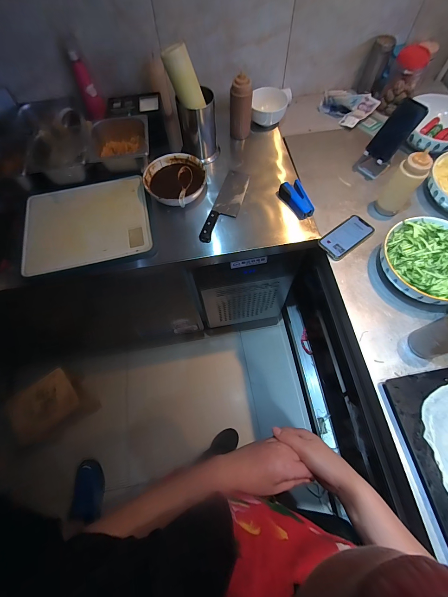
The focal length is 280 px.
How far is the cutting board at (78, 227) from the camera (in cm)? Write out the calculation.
Edge pixels: (22, 238), (148, 213)
Physical span across the line of sight ≈ 36.3 cm
Apparent span = √((148 − 22)² + (238 − 213)²) = 128 px
Depth = focal length × physical span / apparent span = 280 × 36.3 / 128 = 79.4 cm
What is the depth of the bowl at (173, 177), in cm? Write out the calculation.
Edge pixels: (142, 180), (206, 180)
Physical span across the line of sight ≈ 18.6 cm
Apparent span = 206 − 142 = 64 px
Depth = focal length × physical span / apparent span = 280 × 18.6 / 64 = 81.4 cm
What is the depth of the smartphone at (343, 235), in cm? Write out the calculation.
Edge pixels: (325, 252), (366, 221)
Physical span across the line of sight ≈ 13.8 cm
Apparent span = √((366 − 325)² + (252 − 221)²) = 51 px
Depth = focal length × physical span / apparent span = 280 × 13.8 / 51 = 75.8 cm
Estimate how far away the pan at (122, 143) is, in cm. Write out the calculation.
Edge pixels: (89, 145), (149, 145)
Physical span across the line of sight ≈ 18.0 cm
Apparent span = 149 − 89 = 60 px
Depth = focal length × physical span / apparent span = 280 × 18.0 / 60 = 84.0 cm
